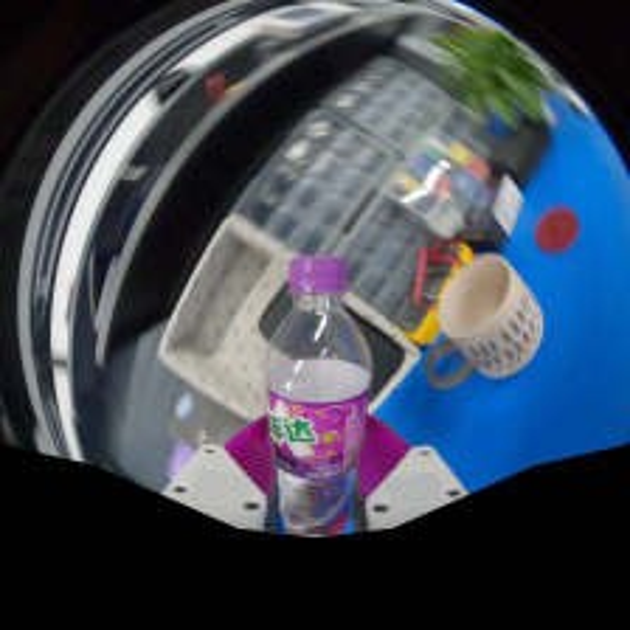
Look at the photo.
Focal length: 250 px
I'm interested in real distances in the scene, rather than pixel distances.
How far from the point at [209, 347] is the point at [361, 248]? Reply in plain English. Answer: As the crow flies, the point at [361, 248] to the point at [209, 347] is 32.0 cm.
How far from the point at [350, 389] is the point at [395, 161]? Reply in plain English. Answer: As the crow flies, the point at [395, 161] to the point at [350, 389] is 43.2 cm.
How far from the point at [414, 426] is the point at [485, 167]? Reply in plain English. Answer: As the crow flies, the point at [485, 167] to the point at [414, 426] is 46.0 cm.
